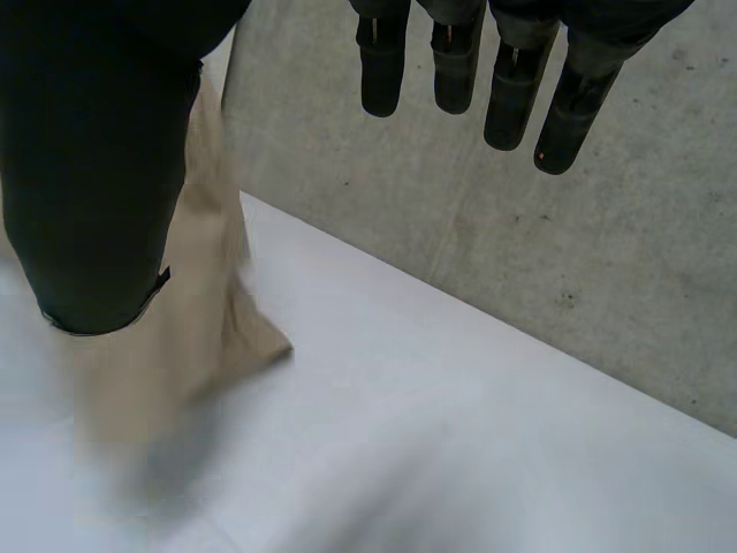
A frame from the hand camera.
Q: Is the point at x=100, y=531 nearer to the point the photo was taken from than the point at x=251, y=345? True or false?
A: true
Q: The point at x=408, y=254 is how far from the camera?
A: 776 mm
Q: From this vantage point, how far off is the point at x=33, y=501?
A: 219 mm
